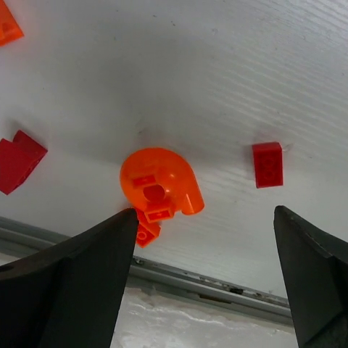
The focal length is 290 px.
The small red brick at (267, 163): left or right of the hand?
Right
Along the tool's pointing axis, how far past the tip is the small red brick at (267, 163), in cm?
Around 2.8 cm
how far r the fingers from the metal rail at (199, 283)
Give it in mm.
Around 106 mm
